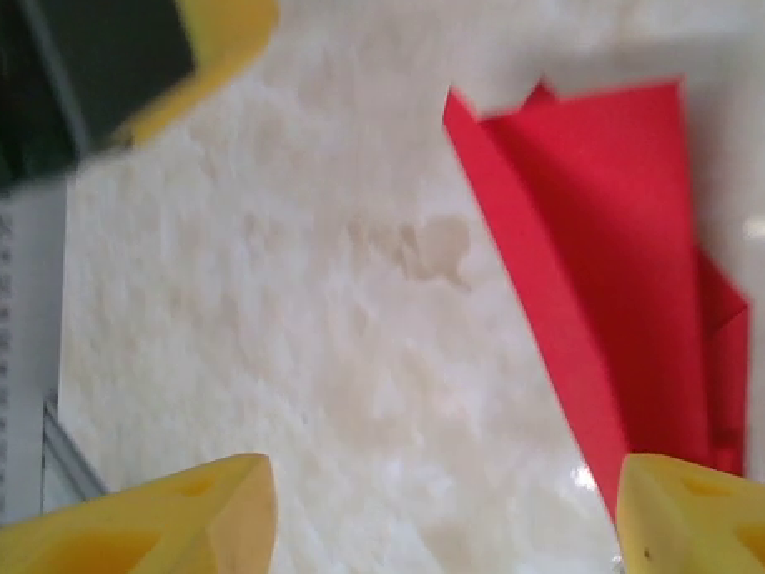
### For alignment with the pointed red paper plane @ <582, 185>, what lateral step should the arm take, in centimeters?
right by 3.8cm

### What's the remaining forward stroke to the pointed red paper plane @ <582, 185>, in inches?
4.0in

